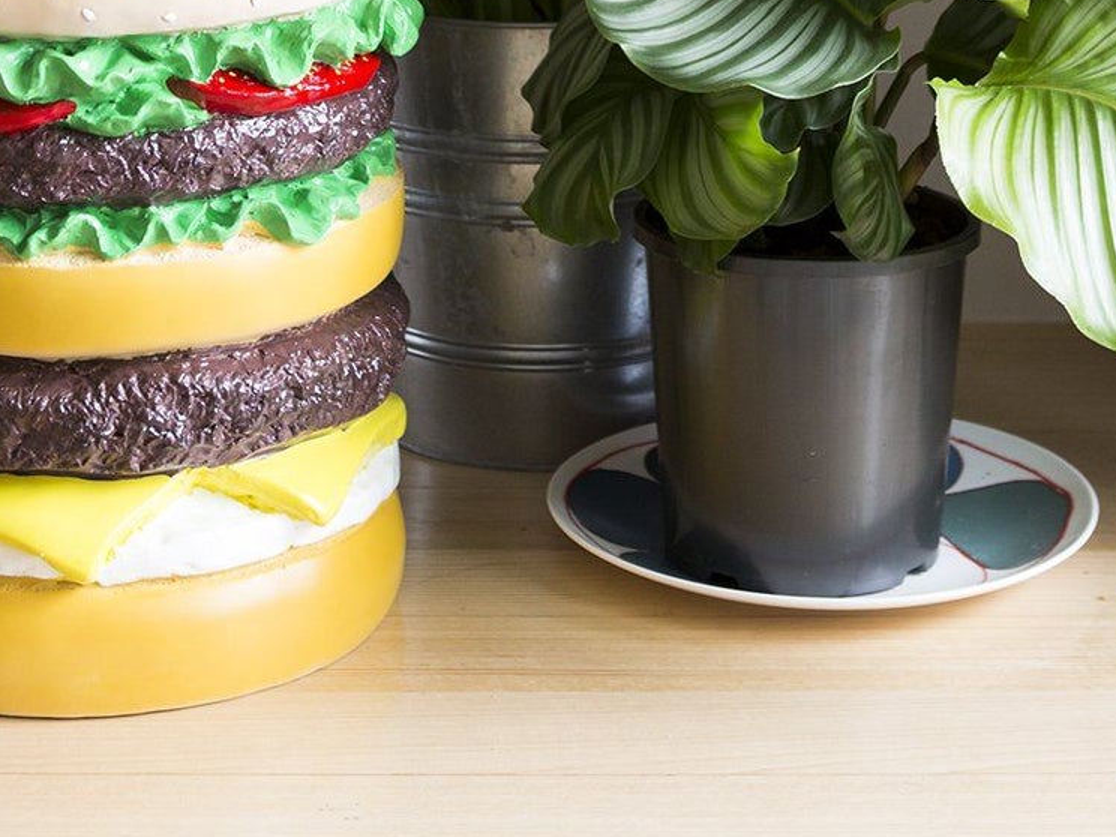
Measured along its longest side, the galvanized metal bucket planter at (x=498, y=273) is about 0.25 metres.
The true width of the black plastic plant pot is 0.15 metres.
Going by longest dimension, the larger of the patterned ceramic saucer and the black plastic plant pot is the patterned ceramic saucer.
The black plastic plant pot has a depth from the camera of 1.73 metres.
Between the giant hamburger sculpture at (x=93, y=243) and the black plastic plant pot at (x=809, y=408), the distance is 0.36 metres.
